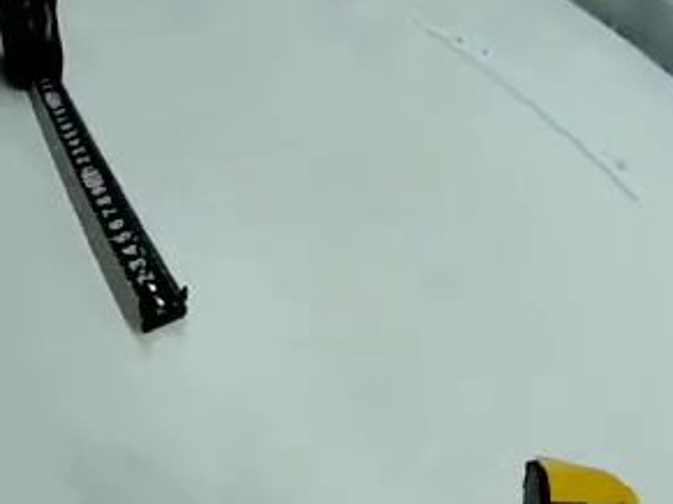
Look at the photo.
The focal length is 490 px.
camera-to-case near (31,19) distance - 28.2 cm
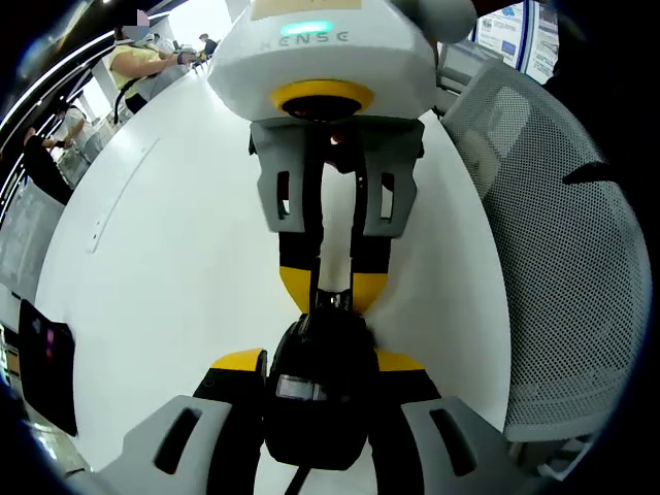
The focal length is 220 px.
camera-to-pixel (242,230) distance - 21.0 cm
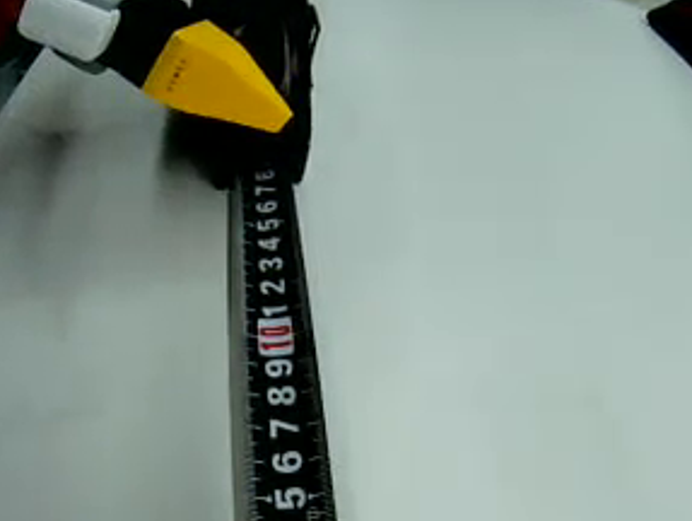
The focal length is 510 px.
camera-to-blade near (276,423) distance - 12.9 cm
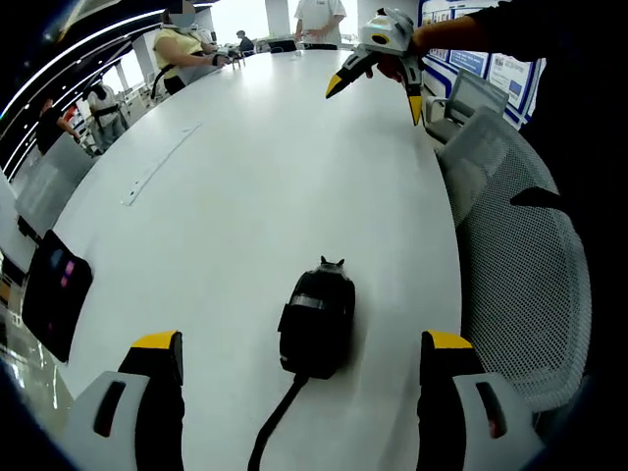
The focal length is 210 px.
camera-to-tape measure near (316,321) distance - 11.9 cm
